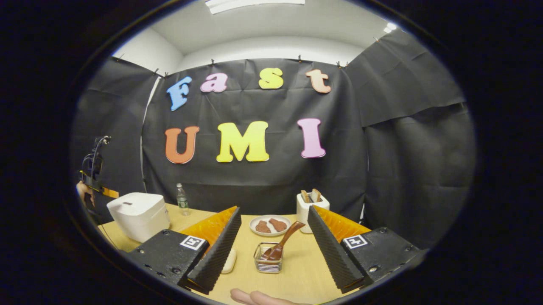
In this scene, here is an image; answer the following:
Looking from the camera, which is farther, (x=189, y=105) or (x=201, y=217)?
(x=189, y=105)

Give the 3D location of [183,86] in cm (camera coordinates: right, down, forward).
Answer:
(-78.7, -68.8, 85.6)

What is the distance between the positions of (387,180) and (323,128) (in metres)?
0.605

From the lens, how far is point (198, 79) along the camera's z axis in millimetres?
875

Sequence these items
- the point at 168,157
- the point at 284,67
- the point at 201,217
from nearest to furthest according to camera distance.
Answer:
the point at 201,217 < the point at 168,157 < the point at 284,67

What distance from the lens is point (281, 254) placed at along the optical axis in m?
0.276

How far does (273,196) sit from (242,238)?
411mm

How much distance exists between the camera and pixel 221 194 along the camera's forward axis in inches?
32.67

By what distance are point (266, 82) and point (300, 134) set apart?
550 mm

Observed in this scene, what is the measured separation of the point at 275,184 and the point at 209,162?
47.5 cm

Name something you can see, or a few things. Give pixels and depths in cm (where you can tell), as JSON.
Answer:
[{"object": "wire chopstick holder", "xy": [267, 259]}, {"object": "rice cooker", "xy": [138, 214]}, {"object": "wooden spoon", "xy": [283, 242], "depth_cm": 30.9}]

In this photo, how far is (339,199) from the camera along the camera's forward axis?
2.800 ft

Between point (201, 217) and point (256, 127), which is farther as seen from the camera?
point (256, 127)

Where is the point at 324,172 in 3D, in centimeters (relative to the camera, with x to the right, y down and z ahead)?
(35.3, 13.2, 86.9)

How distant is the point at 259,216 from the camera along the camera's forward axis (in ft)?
2.173

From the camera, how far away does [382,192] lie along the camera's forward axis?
25.70 inches

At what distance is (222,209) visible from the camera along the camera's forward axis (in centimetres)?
82.0

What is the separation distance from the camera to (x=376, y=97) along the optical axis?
66.2cm
